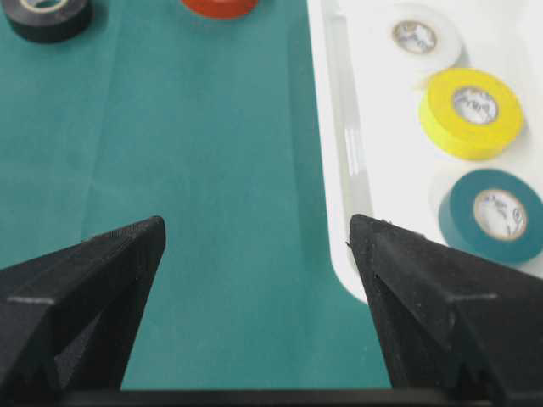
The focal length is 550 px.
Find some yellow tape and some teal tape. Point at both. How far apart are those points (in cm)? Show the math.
Yellow tape: pixel (472, 118), depth ≈ 40.2 cm
Teal tape: pixel (490, 192), depth ≈ 37.2 cm
Offset across the image ≈ 5.6 cm
Depth offset = 40.2 − 37.2 = 3.0 cm
Straight-line distance = √(offset across the image² + depth offset²) = √(5.6² + 3.0²) = 6.4 cm
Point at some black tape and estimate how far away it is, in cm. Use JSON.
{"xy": [59, 25], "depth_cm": 40.4}
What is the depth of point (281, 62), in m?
0.43
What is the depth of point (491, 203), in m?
0.37
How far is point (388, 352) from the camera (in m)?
0.13
